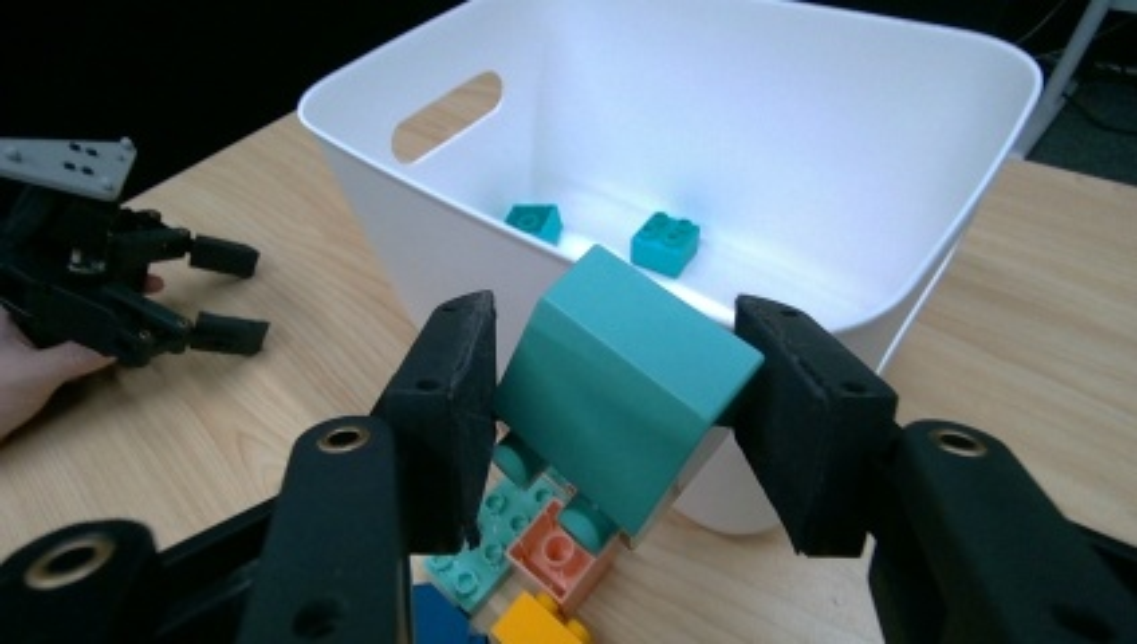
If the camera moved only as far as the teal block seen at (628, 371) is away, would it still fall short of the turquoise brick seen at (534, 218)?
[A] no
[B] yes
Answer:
B
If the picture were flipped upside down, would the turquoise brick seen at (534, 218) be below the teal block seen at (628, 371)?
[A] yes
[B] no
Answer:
A
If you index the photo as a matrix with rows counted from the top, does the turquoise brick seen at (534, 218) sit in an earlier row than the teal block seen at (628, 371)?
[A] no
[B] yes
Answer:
B
